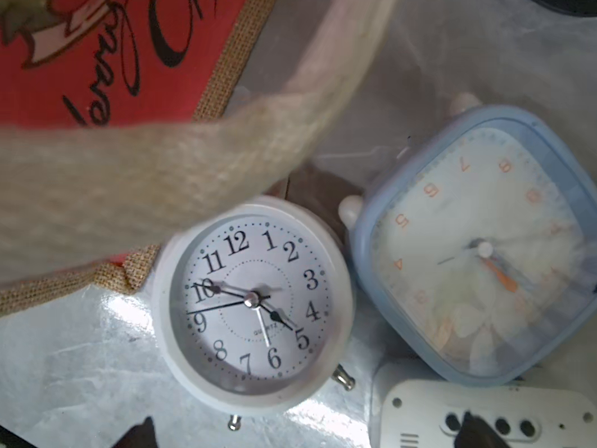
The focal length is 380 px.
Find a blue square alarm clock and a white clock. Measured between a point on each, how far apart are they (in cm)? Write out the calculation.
Blue square alarm clock: at (484, 234), depth ≈ 15.4 cm
White clock: at (252, 303), depth ≈ 15.6 cm
Difference across the image ≈ 9.8 cm
Depth difference = 15.6 - 15.4 = 0.2 cm
Distance = √(difference across the image² + depth difference²) = √(9.8² + 0.2²) = 9.8 cm
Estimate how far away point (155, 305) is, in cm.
15.2
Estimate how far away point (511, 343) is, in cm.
15.5
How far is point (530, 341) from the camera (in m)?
0.15
